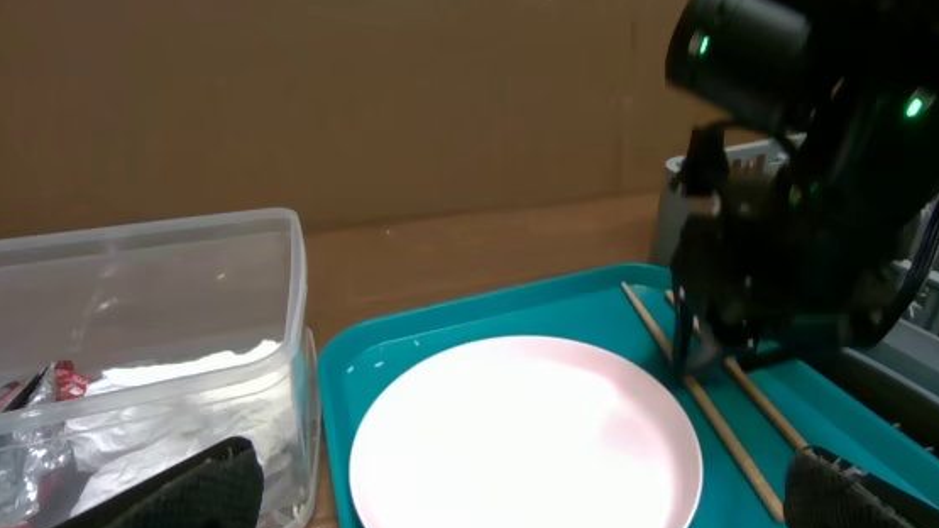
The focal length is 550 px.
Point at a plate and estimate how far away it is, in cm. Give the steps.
Pixel: (527, 469)
Edge pixels: (351, 456), (701, 456)
Size in pixels = 701 − 351 = 350 px
Actual size ≈ 18.5 cm
Depth = focal length × actual size ÷ size in pixels = 550 × 18.5 ÷ 350 = 29.1 cm
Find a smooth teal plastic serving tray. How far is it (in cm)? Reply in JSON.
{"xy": [576, 307], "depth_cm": 45.1}
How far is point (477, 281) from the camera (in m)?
0.496
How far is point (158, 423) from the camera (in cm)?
24.7
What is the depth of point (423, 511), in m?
0.276
